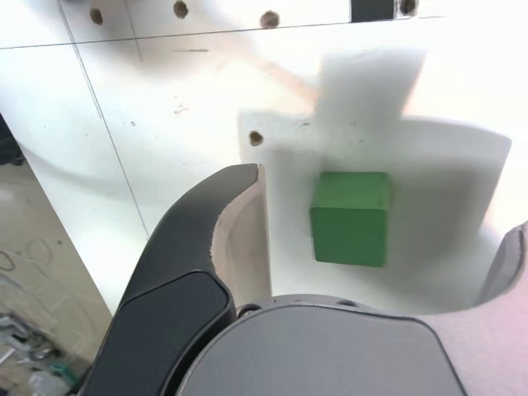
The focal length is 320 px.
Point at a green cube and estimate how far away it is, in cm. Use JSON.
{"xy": [349, 210], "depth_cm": 16.8}
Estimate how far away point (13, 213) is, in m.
1.722
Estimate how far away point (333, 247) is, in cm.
18.4
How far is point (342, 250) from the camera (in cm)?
18.3
